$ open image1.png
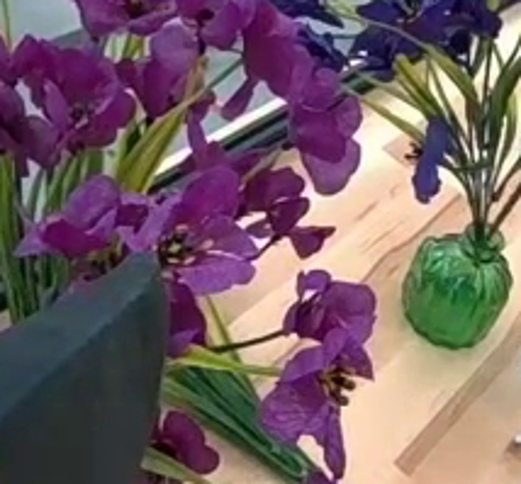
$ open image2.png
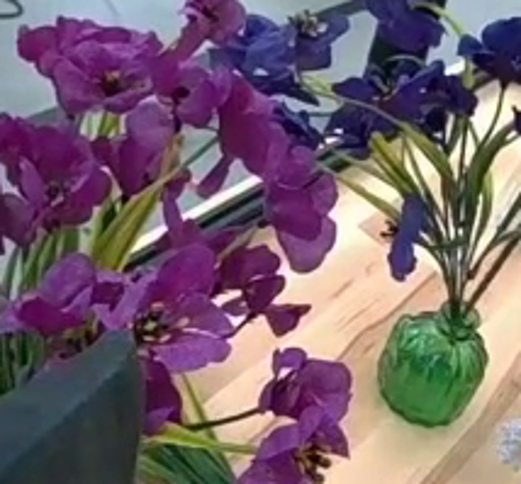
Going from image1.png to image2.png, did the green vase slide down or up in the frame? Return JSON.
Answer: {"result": "down"}
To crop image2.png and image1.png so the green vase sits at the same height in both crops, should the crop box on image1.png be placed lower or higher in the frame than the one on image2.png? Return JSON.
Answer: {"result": "higher"}
